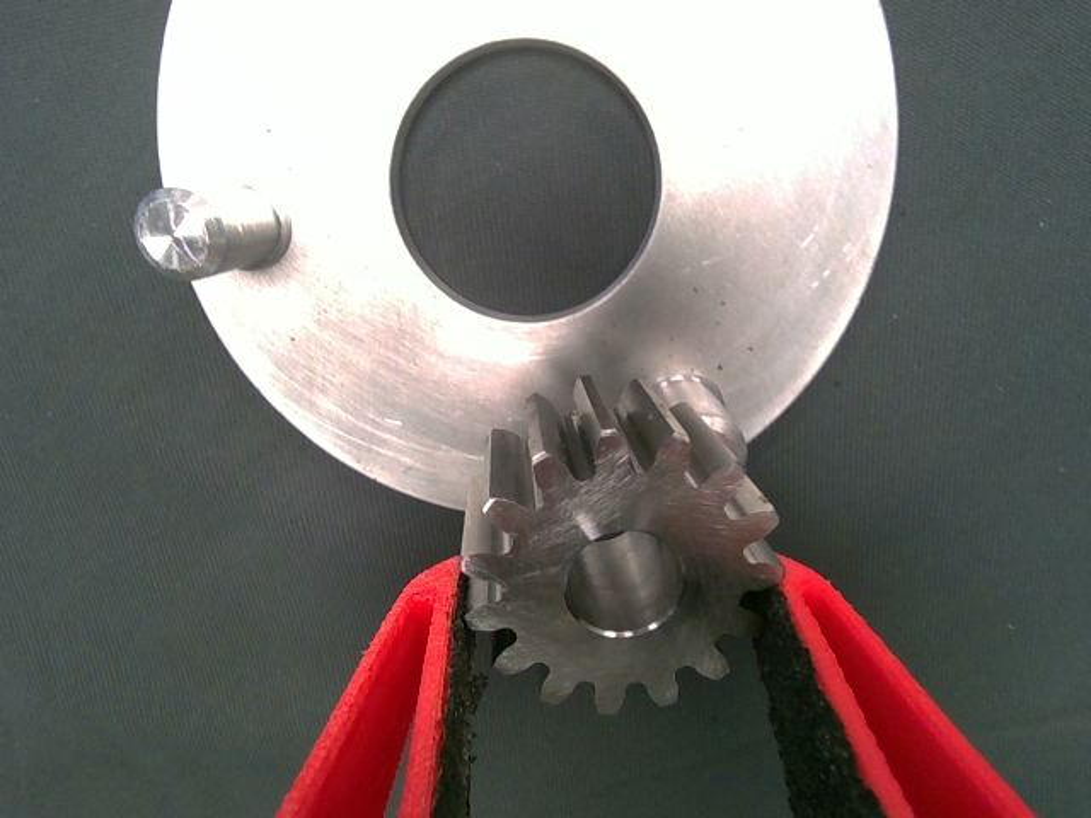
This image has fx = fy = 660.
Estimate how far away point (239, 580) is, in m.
0.157
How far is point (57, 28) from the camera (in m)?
0.118
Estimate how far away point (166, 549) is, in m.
0.154
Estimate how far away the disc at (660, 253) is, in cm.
12.7
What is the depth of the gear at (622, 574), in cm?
9.0
